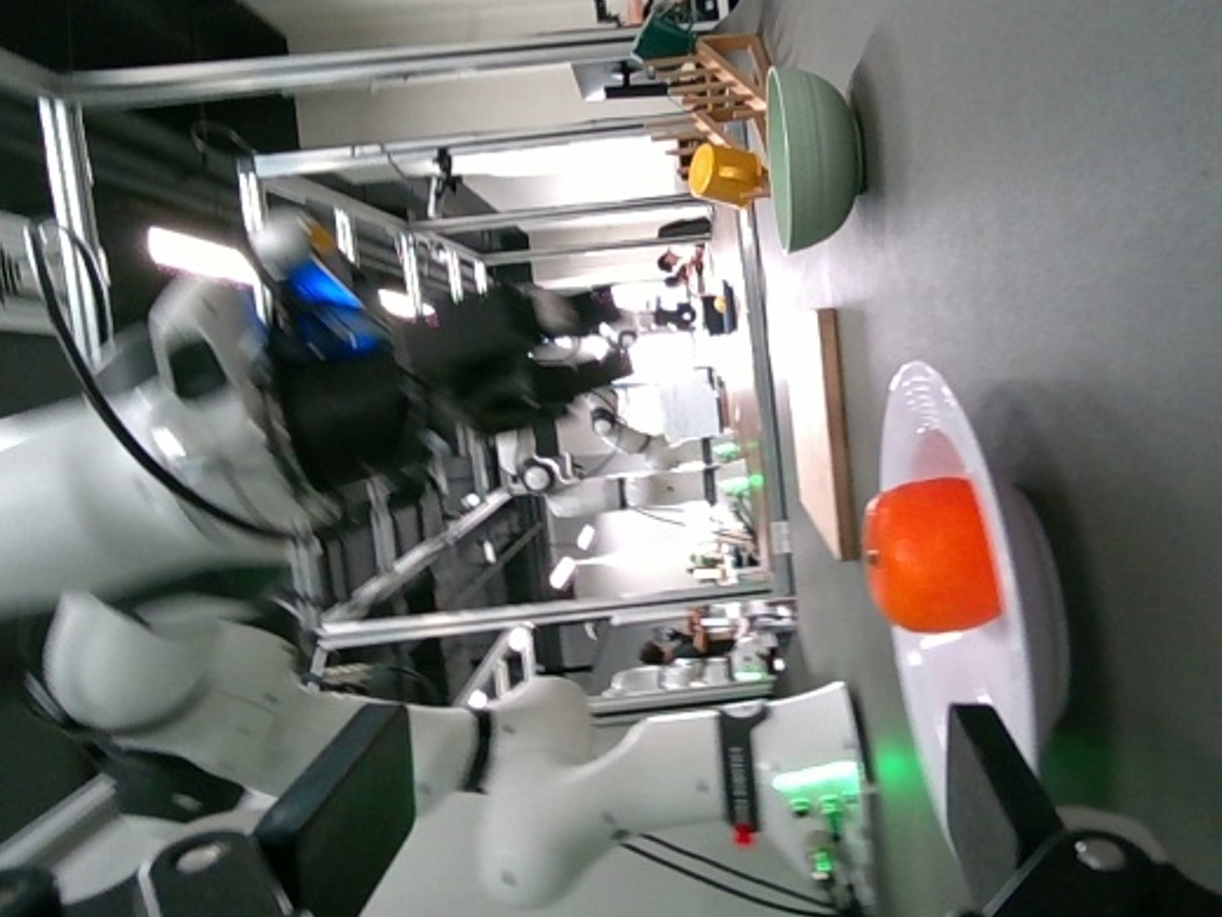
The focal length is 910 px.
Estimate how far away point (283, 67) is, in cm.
149.9
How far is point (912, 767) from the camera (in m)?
0.671
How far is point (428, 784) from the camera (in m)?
0.851
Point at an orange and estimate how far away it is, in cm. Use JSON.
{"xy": [931, 572], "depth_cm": 36.5}
